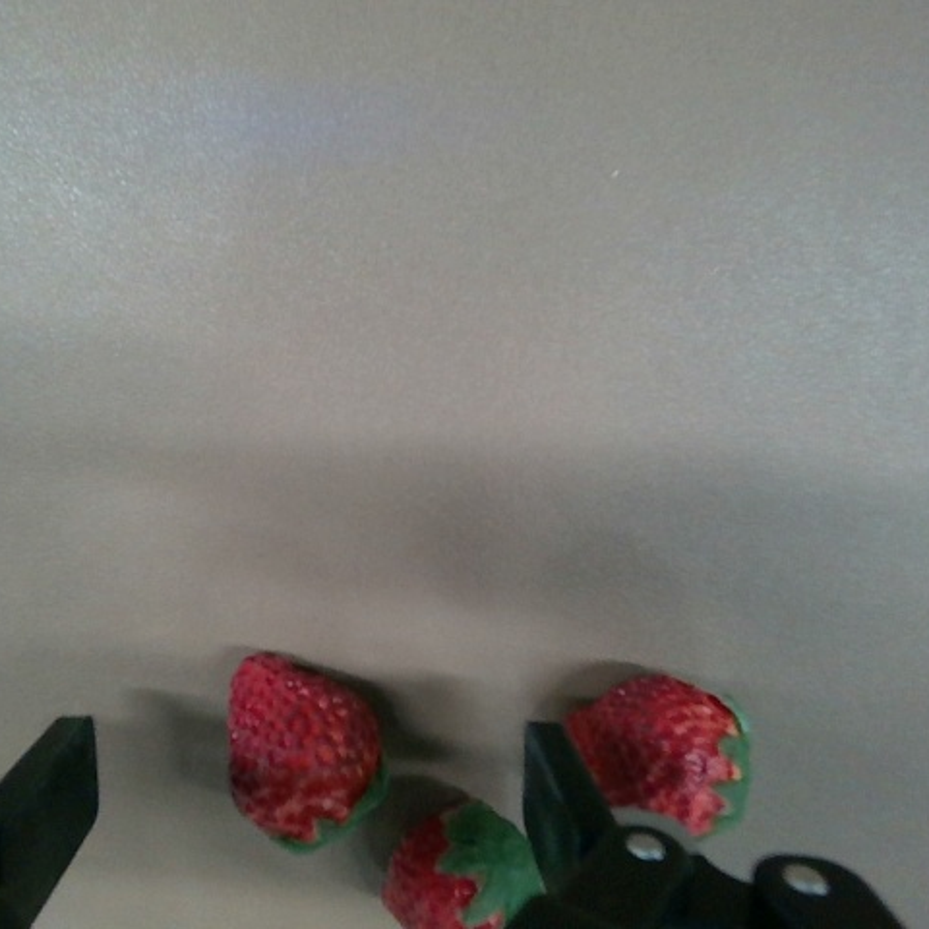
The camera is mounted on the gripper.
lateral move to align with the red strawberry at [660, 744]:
68 millimetres to the right
